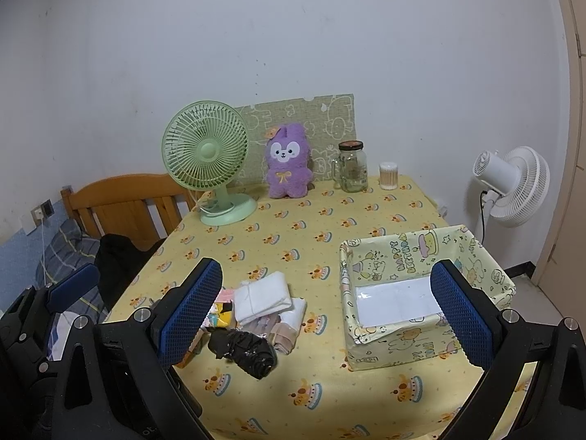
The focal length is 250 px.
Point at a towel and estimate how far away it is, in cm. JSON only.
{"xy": [265, 296], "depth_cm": 32.9}
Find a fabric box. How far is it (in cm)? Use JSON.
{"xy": [385, 272], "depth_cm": 35.9}
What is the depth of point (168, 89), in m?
0.706
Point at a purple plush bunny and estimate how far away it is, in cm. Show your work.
Position in the image: (287, 150)
Edges: (288, 124), (289, 196)
Apparent size = sqrt((289 - 288)**2 + (196 - 124)**2) = 72 px
Real size ~ 22.0 cm
Depth = focal length * real size / apparent size = 250 * 22.0 / 72 = 76.4 cm
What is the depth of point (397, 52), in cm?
69.8
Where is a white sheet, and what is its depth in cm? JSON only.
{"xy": [385, 304], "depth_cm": 33.6}
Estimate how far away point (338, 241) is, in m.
0.522
